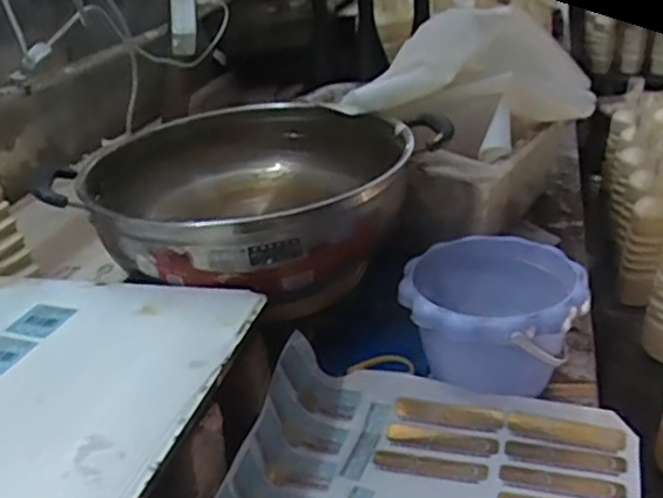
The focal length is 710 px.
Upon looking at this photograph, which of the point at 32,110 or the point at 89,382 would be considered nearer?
the point at 89,382

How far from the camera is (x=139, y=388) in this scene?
1.620 feet

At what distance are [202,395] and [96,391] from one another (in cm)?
8.1

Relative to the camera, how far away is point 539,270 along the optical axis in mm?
652

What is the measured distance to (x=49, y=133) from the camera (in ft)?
4.121

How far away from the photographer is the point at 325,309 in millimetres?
717

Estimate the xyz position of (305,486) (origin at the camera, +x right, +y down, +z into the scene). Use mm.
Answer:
(-21, 193, 576)

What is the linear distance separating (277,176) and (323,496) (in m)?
0.374

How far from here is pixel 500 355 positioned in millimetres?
584

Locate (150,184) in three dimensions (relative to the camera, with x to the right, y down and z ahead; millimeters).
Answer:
(-193, -68, 750)

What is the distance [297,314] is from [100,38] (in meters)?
0.771

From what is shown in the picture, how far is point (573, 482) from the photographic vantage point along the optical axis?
0.560m

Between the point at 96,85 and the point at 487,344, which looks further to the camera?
the point at 96,85

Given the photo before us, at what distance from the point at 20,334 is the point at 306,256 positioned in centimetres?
24.7

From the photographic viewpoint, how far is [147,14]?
135.6cm

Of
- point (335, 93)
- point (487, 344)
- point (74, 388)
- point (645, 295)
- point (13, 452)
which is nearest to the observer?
point (13, 452)

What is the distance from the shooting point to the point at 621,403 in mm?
1134

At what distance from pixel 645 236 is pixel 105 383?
0.969 metres

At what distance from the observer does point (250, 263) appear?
0.589m

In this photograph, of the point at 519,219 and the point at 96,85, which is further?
the point at 96,85

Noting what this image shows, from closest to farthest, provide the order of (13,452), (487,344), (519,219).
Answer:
1. (13,452)
2. (487,344)
3. (519,219)

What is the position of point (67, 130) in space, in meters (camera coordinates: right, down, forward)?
(-0.487, -0.217, 1.291)

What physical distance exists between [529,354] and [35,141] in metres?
0.992
